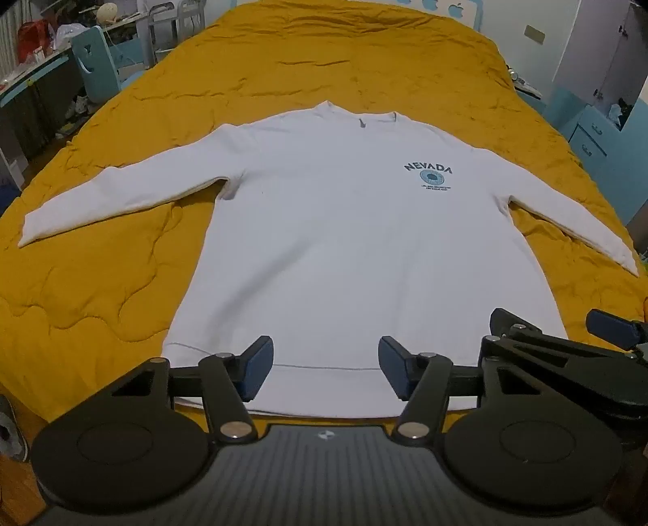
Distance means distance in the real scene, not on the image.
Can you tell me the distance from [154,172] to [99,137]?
30.7cm

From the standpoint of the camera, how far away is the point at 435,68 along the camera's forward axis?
3.518ft

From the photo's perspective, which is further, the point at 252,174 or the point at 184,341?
the point at 252,174

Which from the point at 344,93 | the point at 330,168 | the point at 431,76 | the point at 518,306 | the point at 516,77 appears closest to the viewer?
the point at 518,306

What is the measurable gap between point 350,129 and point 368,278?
0.397 m

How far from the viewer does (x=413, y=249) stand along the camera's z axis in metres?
0.445

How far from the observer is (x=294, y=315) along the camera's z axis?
1.174ft

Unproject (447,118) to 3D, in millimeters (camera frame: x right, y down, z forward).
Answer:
(346, -430, 744)

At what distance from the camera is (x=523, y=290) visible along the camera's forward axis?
420 millimetres

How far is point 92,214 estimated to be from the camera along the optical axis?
390 millimetres

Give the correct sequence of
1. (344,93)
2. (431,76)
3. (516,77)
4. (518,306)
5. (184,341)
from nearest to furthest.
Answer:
(184,341) → (518,306) → (344,93) → (431,76) → (516,77)

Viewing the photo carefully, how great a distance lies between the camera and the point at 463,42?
1.259 m

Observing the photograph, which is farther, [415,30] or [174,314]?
[415,30]

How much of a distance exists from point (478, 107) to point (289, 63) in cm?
68.6

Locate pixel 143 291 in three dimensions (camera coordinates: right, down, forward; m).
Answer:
(-0.235, 0.028, 0.342)

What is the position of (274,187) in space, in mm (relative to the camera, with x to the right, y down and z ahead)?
(-86, -135, 488)

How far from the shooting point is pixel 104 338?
0.965 ft

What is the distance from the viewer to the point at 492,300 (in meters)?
0.405

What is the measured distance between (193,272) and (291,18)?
1571mm

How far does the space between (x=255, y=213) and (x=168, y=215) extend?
0.138m

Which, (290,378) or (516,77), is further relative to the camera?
(516,77)

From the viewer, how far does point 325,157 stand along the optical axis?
55.2 cm

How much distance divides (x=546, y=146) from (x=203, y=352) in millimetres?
1082
